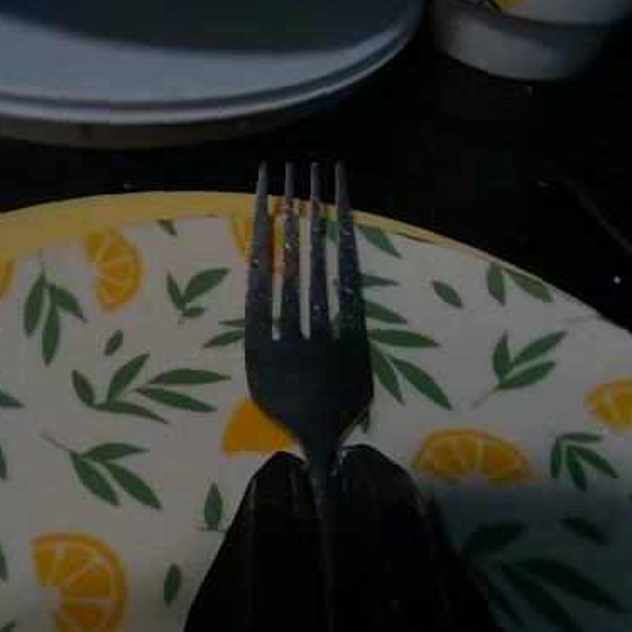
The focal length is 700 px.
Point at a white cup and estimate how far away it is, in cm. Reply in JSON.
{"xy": [511, 27], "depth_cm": 22.7}
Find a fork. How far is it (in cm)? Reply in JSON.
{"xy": [311, 379], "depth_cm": 11.4}
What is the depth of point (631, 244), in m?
0.18
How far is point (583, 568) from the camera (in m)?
0.11
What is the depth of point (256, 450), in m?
0.11
